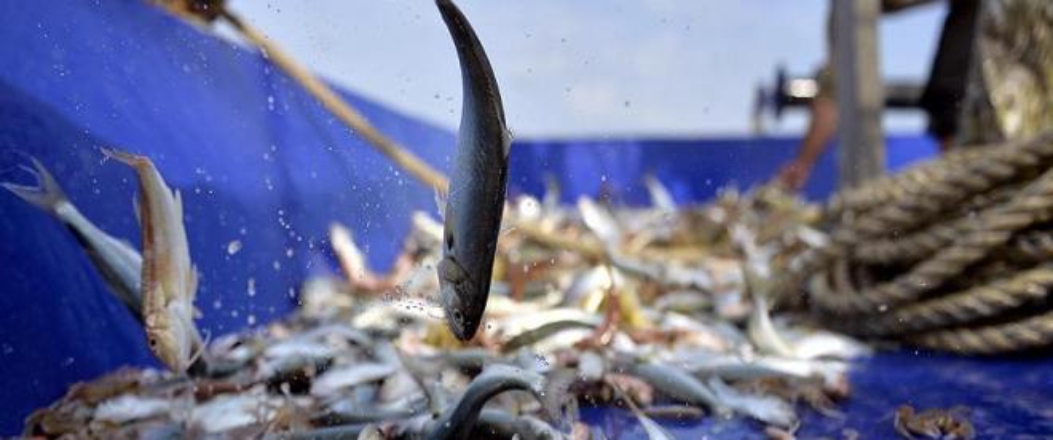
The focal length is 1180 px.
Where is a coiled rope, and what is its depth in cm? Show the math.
Location: (946, 254)
Edge pixels: (809, 292), (1052, 219)
Apparent span = √((1052 - 809)² + (292 - 219)²) = 254 px
True span ≈ 36.0 cm
Distance from the camera = focal length · true span / apparent span = 1180 · 36.0 / 254 = 167.2 cm
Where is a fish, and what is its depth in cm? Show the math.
Location: (165, 268)
Edge pixels: (145, 157), (182, 372)
Apparent span = √((182 - 145)² + (372 - 157)²) = 218 px
True span ≈ 22.2 cm
Distance from the camera = focal length · true span / apparent span = 1180 · 22.2 / 218 = 120.2 cm
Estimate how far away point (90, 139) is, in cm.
125.4
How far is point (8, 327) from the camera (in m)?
1.259
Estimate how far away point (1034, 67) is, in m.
1.983
